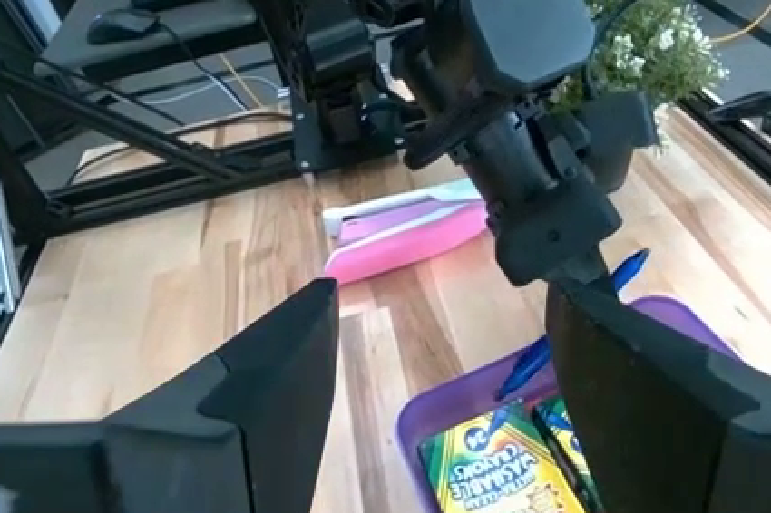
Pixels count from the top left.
What's the z-distance of the yellow-green crayon box located at 494,472 from the camera? -> About 348 mm.
How much should the end effector move right or left, up or down, and forward or back to get to the blue pen located at 534,359? -> Right 85 mm / down 189 mm / forward 242 mm.
How far does the hand need to go straight ahead to be even with the smaller crayon box located at 550,414? -> About 203 mm.
Which way, and how far, should the hand shift sideways to be centered on the yellow-green crayon box located at 494,472? -> Right 48 mm.
I'm trying to aim at the smaller crayon box located at 550,414 — tell me the sideways and up/down shift. -> Right 88 mm / down 202 mm.
